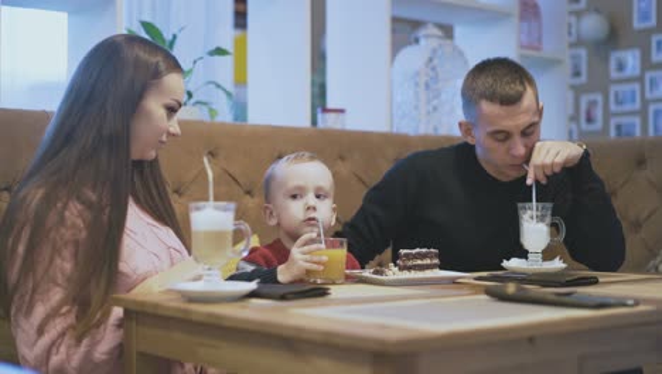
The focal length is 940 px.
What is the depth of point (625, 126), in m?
8.562
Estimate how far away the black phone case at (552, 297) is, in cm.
156.7
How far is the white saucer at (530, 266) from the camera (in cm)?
216.3
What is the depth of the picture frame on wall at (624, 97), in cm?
858.6
